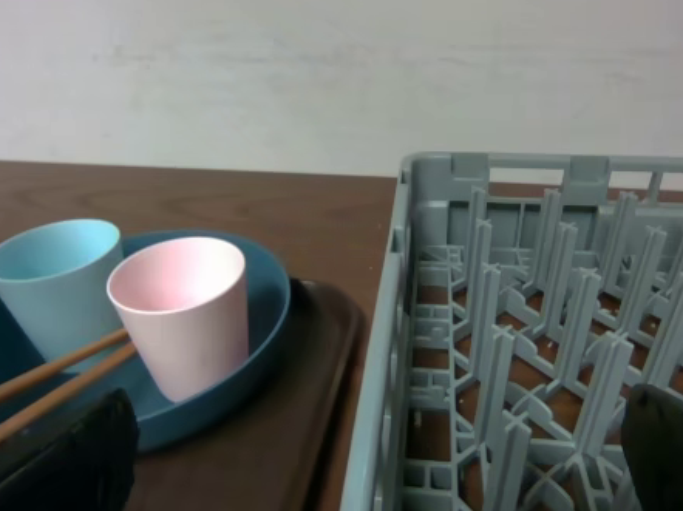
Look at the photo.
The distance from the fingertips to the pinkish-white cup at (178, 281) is 247 millimeters.
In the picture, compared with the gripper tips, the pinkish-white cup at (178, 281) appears higher.
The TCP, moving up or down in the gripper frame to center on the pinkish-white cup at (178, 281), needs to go 78 millimeters down.
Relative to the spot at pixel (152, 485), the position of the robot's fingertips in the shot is higher.
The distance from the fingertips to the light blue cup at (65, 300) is 258 millimeters.
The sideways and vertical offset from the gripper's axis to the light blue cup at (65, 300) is 175 millimeters left and 76 millimeters down.
